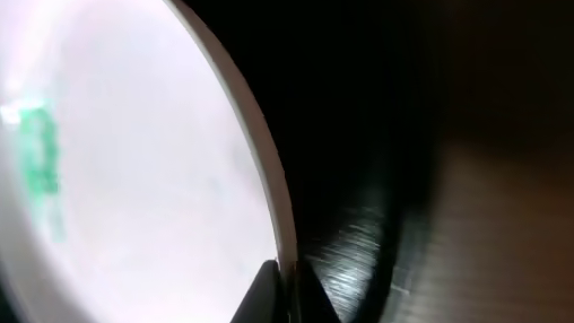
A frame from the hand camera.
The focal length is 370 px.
[request] Find the depth of the tray near (375, 237).
[reply] 146 mm
[request] Check if point (212, 105) is closer to camera than point (435, 308). Answer yes or no.
[reply] yes
[request] Based on this photo, what's the distance between point (212, 105) and the tray near (375, 237)?
[reply] 82 mm
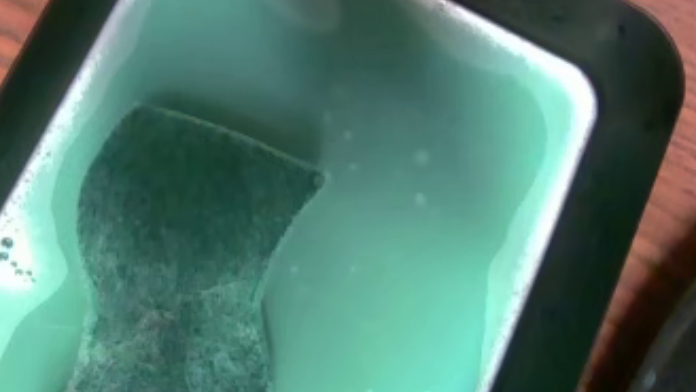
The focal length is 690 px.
[request] Find the depth of point (383, 113).
[reply] 244 mm
[request] Check if the dark green sponge near (179, 314) is closer to camera than point (450, 104). Answer yes or no.
[reply] yes
[request] Based on this photo, what's the distance between the rectangular teal tray near (550, 113) and the dark green sponge near (179, 314)?
[reply] 152 mm
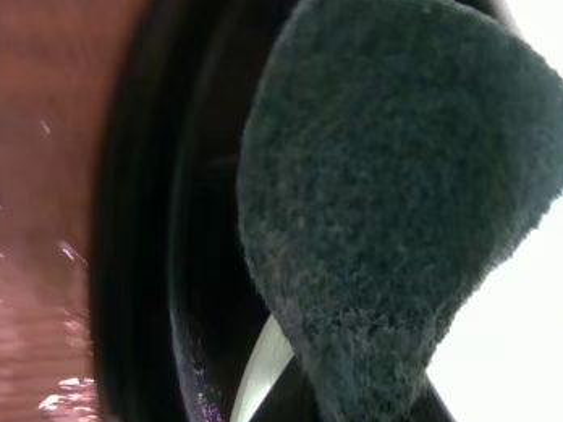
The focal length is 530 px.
[request] Find the depth of point (416, 288).
[reply] 71 mm
[request] Check if point (222, 138) is closer to camera than the sponge near (398, 202). Answer yes or no.
[reply] no
[request] Based on this photo, what's the distance between the sponge near (398, 202) and point (222, 138)?
[reply] 78 mm
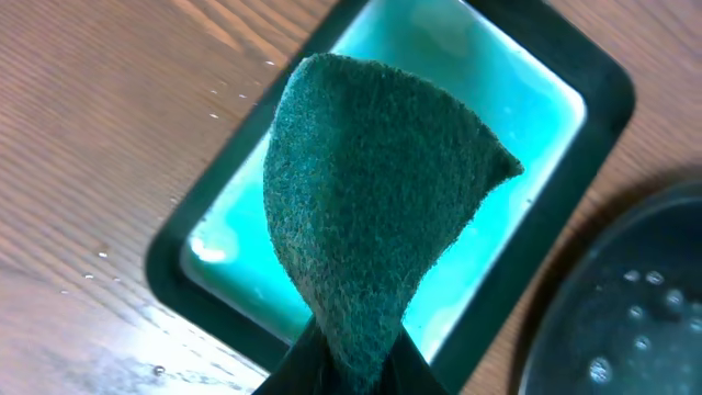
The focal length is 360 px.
[request] Find the depth of the small teal tray near (527, 100).
[reply] 248 mm
[request] Based on this photo, what's the distance between point (569, 379) and the small teal tray near (527, 100)?
[reply] 199 mm
